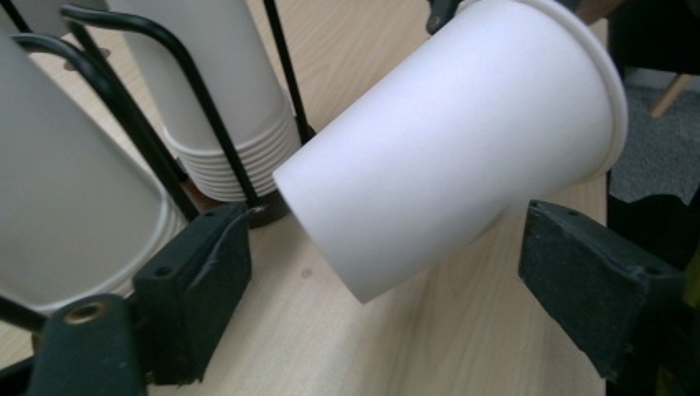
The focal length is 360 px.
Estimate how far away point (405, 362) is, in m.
0.171
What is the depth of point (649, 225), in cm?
27.2
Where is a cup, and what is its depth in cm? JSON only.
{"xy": [461, 141], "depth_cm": 10.7}
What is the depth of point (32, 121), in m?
0.106
